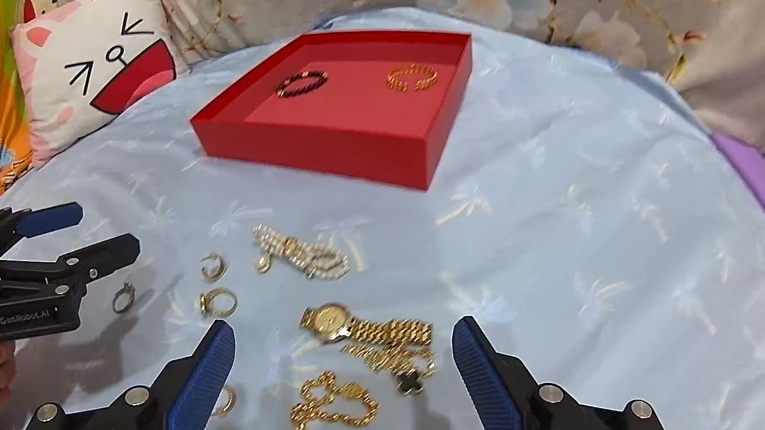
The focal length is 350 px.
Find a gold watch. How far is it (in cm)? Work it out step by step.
Position in the image: (331, 320)
Edge pixels: (300, 321), (431, 326)
Size in pixels = √((431 − 300)² + (326 − 321)²) = 131 px
Real size ≈ 7.1 cm
Depth = focal length × real size ÷ size in pixels = 350 × 7.1 ÷ 131 = 19.0 cm
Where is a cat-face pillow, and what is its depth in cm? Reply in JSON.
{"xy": [89, 58], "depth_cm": 44.7}
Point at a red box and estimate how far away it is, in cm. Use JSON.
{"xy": [381, 151], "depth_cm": 24.6}
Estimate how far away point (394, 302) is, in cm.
19.2
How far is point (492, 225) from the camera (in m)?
0.225
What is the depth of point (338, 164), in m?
0.274
